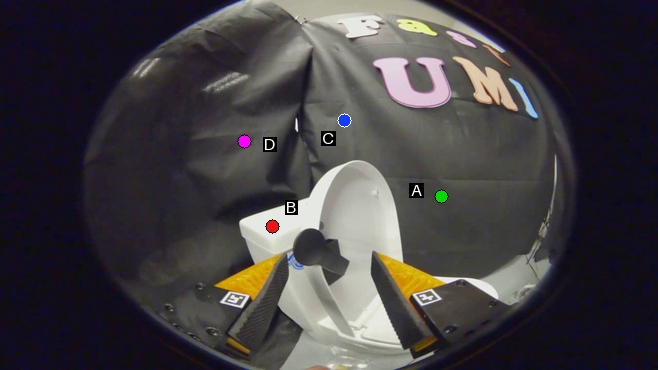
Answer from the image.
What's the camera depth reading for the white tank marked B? 22.1 cm
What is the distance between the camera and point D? 38.1 cm
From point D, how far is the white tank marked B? 29.9 cm
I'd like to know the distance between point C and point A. 50.4 cm
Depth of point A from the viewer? 54.3 cm
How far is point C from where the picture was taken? 60.9 cm
